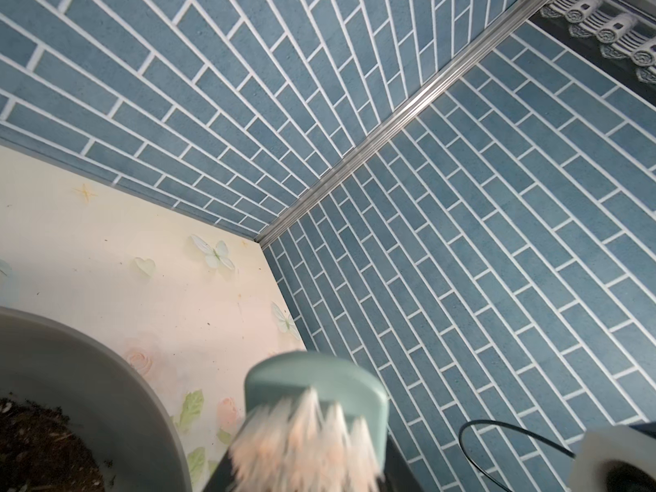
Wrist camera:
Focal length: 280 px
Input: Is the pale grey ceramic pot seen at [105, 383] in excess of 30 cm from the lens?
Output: no
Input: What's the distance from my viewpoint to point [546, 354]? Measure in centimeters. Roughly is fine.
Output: 54
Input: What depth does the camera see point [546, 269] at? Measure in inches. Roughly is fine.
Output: 22
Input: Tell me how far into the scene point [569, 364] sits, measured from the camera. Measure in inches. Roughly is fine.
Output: 21
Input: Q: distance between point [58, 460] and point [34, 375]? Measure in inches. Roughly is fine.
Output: 2
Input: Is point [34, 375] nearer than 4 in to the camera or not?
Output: no
